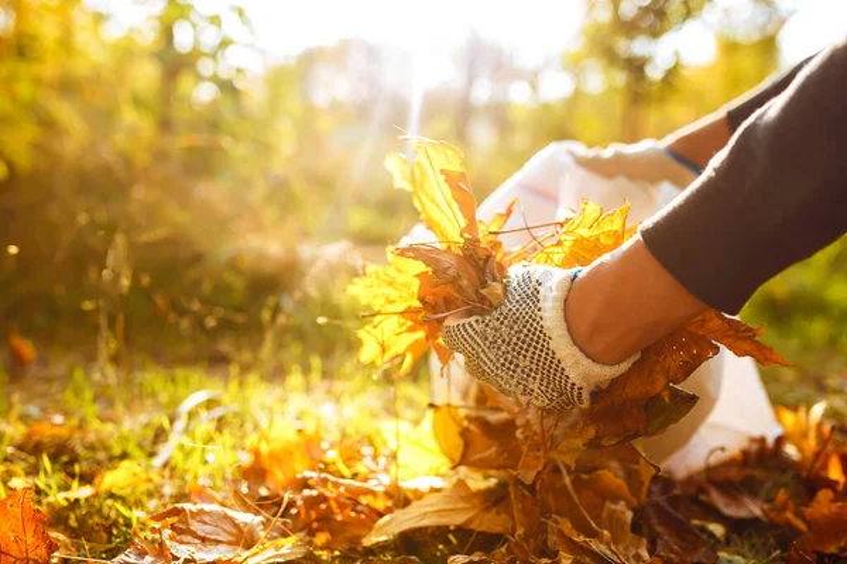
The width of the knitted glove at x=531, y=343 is 115 millimetres.
